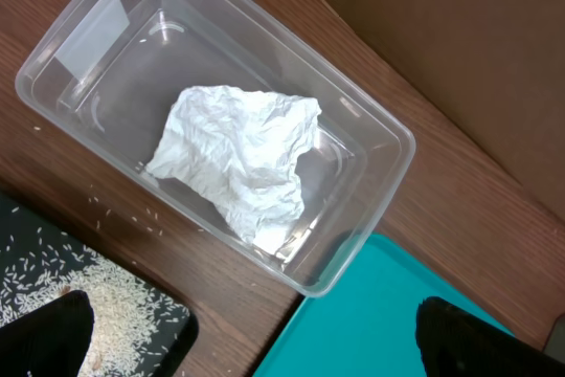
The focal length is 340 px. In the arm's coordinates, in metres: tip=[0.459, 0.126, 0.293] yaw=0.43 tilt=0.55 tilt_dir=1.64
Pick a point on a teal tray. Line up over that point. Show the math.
Teal tray: pixel (346, 336)
Spot straight below the gripper: (200, 232)
Offset right in the image ≈ 0.179 m
Offset up in the image ≈ -0.128 m
Image right, in the arm's axes = (cos(yaw), sin(yaw)) = (cos(0.43), sin(0.43)) = (0.909, 0.417)
Image up, in the arm's axes = (-sin(yaw), cos(yaw)) = (-0.417, 0.909)
Move = offset right × image right + offset up × image up = 0.179 × (0.909, 0.417) + (-0.128) × (-0.417, 0.909) = (0.216, -0.042) m
New position = tip + move = (0.459, 0.126) + (0.216, -0.042) = (0.675, 0.084) m
Distance to move = √(0.216² + (-0.042)²) = 0.220 m
Lined up to begin with (within 0.02 m)? 0.220 ≥ 0.02, so no
